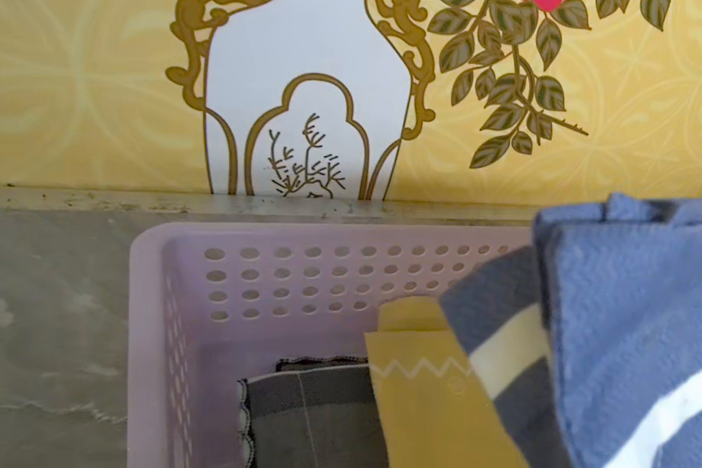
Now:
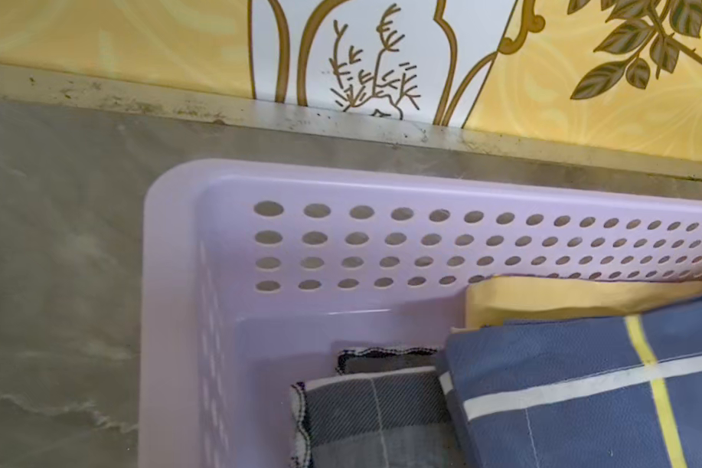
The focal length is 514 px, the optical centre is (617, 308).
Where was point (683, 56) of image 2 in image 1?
[556, 126]
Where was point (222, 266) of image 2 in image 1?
[184, 299]
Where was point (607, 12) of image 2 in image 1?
[483, 101]
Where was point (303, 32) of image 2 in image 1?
[246, 141]
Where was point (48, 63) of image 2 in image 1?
[55, 182]
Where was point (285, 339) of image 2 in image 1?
[234, 356]
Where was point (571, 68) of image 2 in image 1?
[464, 145]
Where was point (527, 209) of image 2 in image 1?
[411, 242]
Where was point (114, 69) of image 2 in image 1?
[104, 182]
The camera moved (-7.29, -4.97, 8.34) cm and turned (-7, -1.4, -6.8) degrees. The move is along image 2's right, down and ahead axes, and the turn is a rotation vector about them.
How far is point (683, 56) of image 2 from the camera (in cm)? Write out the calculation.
In image 1: (556, 126)
Lens distortion: small, but non-square pixels can throw off triangulation
Estimated depth ≈ 38.2 cm
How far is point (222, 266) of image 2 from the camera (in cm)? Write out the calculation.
In image 1: (184, 299)
Lens distortion: small
Corrected for the turn = (184, 299) rotated by (7, 1.4, 6.8) degrees = (206, 186)
Parallax in y = 186 - 266 = -80 px
Pixels from centre = 186 - 308 = -122 px
Depth = (focal length × move down - pixels from centre × move ahead) / parallax = (514 × (-4.97) - (-122) × 8.34) / (-80) = (-2554.58 - (-1017.48)) / (-80) = -1537.1 / (-80) = 19.2 cm
